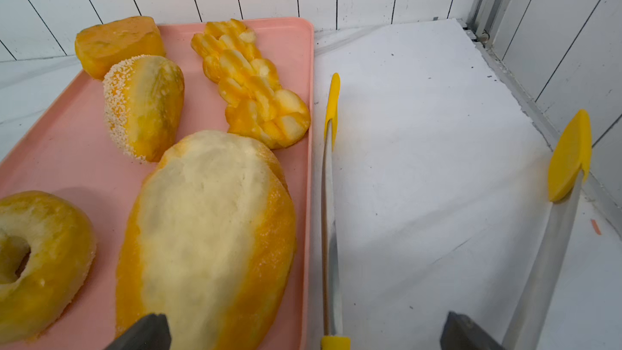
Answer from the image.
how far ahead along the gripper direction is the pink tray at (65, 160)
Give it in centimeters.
17.1 cm
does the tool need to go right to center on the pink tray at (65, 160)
no
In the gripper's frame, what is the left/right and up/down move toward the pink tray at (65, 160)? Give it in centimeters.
left: 21.8 cm and down: 2.5 cm
